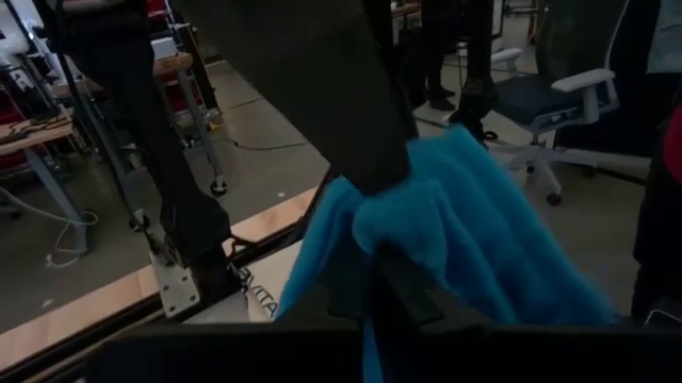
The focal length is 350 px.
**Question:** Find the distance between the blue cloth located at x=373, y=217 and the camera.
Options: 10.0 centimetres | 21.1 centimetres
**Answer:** 10.0 centimetres

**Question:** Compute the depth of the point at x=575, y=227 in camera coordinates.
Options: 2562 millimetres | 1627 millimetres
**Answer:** 1627 millimetres

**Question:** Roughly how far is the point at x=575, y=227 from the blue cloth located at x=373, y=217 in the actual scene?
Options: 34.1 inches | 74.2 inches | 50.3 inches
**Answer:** 74.2 inches

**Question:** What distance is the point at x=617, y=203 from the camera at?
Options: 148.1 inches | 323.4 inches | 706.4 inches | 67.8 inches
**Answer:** 67.8 inches

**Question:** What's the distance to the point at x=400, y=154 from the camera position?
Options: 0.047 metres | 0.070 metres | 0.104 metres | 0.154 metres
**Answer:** 0.104 metres

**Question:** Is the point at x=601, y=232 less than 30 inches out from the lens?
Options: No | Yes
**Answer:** No

